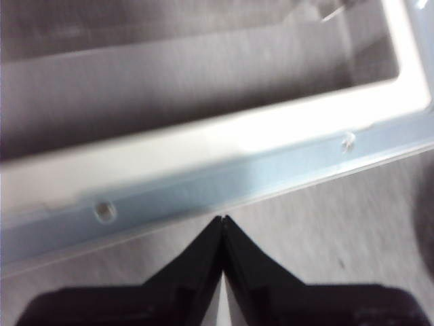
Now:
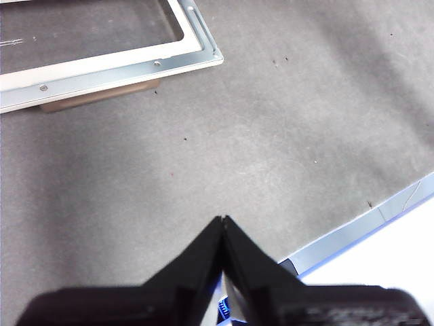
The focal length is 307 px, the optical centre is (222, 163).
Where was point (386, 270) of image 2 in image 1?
out of view
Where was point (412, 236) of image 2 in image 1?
out of view
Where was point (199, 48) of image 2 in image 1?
[425, 101]
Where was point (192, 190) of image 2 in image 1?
out of view
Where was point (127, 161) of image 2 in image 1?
hidden
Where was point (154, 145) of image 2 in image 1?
hidden
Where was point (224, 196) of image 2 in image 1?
out of view
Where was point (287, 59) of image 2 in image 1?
out of view
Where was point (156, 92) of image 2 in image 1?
hidden
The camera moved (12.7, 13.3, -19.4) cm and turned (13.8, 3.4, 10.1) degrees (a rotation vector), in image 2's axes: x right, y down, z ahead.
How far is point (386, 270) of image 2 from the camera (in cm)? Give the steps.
In image 1: out of view, so can't triangulate
Estimated depth ≈ 40.6 cm
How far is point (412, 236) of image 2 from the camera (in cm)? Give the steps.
In image 1: out of view, so can't triangulate
Estimated depth ≈ 43.7 cm
